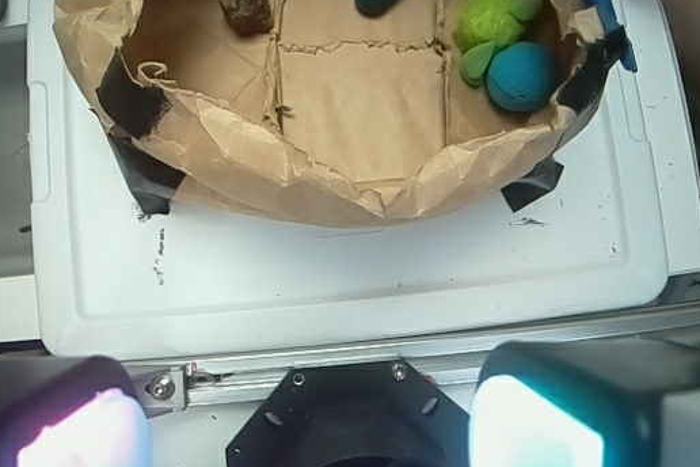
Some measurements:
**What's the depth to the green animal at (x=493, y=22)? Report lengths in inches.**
Looks like 10.1 inches.

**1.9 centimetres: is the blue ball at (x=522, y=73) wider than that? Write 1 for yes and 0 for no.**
1

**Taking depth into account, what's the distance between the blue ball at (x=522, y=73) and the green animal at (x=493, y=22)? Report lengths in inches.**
Close to 1.4 inches.

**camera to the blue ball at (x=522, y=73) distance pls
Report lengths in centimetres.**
Depth: 25.3 centimetres.

